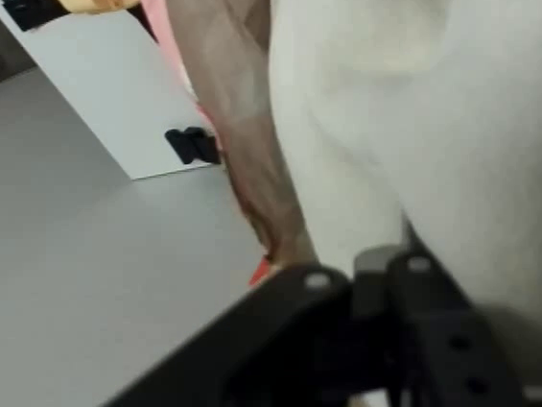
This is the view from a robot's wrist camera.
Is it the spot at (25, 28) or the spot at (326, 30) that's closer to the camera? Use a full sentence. Of the spot at (25, 28) and the spot at (326, 30), the shallower in depth is the spot at (326, 30).
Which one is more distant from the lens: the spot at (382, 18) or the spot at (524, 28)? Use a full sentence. As for the spot at (382, 18) and the spot at (524, 28), the farther away is the spot at (382, 18).
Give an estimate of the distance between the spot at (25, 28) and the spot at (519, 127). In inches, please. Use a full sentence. The Euclidean distance from the spot at (25, 28) to the spot at (519, 127) measures 32.8 in.
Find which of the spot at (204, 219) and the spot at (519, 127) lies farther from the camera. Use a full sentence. Ranking the spot at (204, 219) and the spot at (519, 127) by depth, the farther comes out as the spot at (204, 219).
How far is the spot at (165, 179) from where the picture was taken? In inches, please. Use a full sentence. Along the camera's viewing axis, the spot at (165, 179) is 37.8 in out.
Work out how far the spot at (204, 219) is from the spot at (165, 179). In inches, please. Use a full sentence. The spot at (204, 219) and the spot at (165, 179) sit about 7.0 in from each other.
